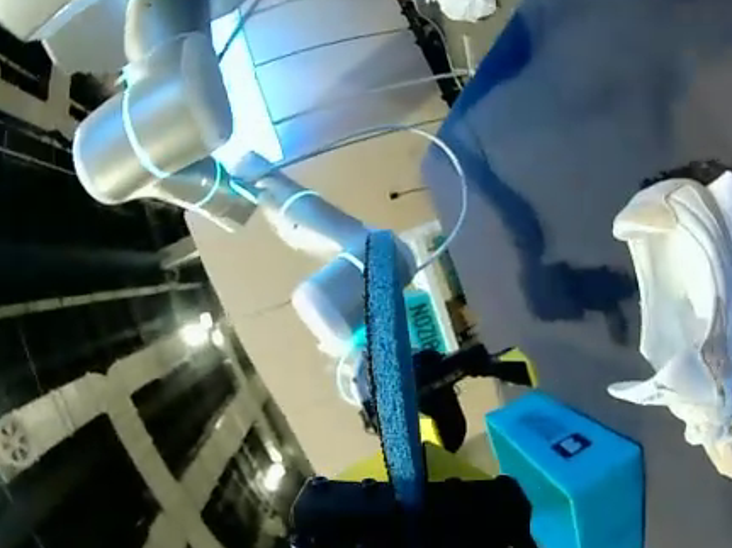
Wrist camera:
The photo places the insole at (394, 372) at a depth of 7.7 cm.
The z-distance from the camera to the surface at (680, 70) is 17.7 cm.
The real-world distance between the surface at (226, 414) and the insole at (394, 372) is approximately 728.7 cm.
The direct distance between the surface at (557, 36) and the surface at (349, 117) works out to 193.2 cm.
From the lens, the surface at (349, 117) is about 208.3 cm away.
